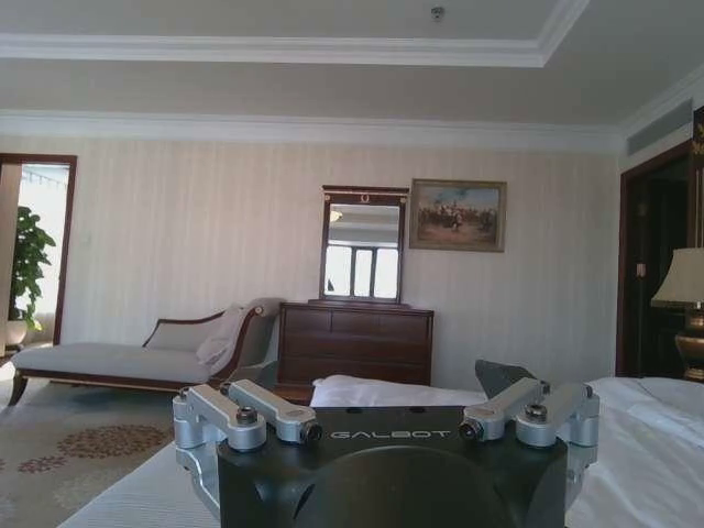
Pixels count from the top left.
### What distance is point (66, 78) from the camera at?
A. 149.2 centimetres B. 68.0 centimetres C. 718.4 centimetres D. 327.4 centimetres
D

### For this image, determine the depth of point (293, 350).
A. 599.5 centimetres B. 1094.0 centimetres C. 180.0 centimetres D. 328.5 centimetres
D

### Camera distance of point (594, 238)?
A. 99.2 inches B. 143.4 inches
B

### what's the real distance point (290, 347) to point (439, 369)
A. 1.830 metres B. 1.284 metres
B

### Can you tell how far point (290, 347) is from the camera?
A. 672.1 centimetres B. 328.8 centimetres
B

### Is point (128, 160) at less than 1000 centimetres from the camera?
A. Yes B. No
A

